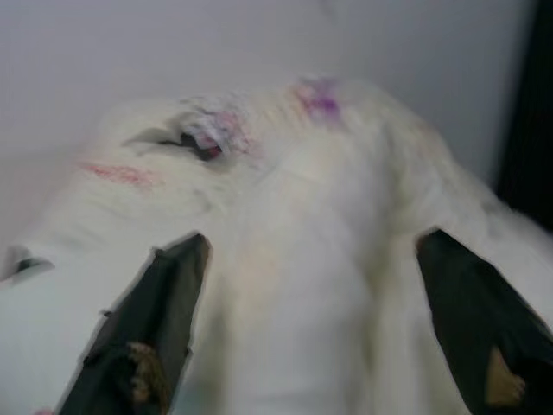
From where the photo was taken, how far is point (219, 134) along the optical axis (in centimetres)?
60.0

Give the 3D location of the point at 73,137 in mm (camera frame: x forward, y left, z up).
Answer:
(853, 497, 159)

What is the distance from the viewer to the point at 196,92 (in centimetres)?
84.1

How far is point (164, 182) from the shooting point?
1.595 feet

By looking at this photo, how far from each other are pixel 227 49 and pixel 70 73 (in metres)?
0.377

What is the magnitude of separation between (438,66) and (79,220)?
2.880ft

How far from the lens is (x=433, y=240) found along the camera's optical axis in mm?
103

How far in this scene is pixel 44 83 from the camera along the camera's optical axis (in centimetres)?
82.5

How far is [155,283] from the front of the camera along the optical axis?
0.078 metres

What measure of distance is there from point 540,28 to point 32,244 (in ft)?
3.443

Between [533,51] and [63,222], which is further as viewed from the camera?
[533,51]

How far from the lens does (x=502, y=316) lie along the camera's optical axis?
0.070 metres

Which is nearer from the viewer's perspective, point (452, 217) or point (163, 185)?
point (452, 217)

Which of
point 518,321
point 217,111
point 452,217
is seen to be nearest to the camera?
point 518,321

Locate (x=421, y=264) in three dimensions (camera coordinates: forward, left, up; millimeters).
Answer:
(108, -45, -19)

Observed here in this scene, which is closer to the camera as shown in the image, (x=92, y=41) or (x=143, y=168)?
(x=143, y=168)

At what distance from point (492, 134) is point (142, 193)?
0.968 metres

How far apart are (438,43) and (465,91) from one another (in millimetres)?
156

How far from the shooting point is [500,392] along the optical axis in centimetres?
6.7

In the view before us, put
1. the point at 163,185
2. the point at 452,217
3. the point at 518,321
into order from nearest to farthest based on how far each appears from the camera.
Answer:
1. the point at 518,321
2. the point at 452,217
3. the point at 163,185

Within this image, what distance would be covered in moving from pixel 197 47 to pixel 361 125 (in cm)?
46.6

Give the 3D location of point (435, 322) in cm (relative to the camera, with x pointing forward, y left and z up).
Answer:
(9.3, -4.3, -3.2)

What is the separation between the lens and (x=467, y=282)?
0.079 m
